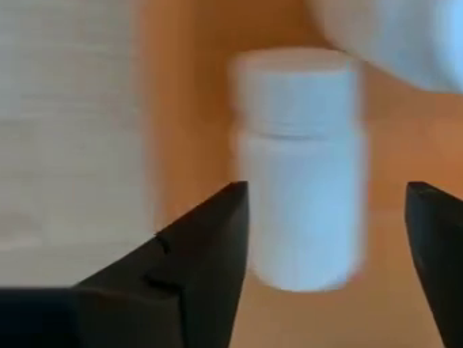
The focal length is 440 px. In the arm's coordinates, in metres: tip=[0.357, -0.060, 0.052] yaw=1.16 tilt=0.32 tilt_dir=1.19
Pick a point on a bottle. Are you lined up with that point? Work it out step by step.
Bottle: at (300, 140)
Going straight down, the gripper lands at: (301, 169)
Error right in the image ~ 0.001 m
Error up in the image ~ 0.008 m
Image right, in the arm's axes = (cos(yaw), sin(yaw)) = (cos(1.16), sin(1.16)) = (0.399, 0.917)
Image up, in the arm's axes = (-sin(yaw), cos(yaw)) = (-0.917, 0.399)
Move = error right * image right + error up * image up = 0.001 * (0.399, 0.917) + 0.008 * (-0.917, 0.399) = (-0.007, 0.004) m
Target = tip + move = (0.357, -0.060) + (-0.007, 0.004) = (0.350, -0.056) m
Distance to move = sqrt((-0.007)**2 + 0.004**2) = 0.008 m
Lined up (within 0.02 m)? 0.008 < 0.02, so yes
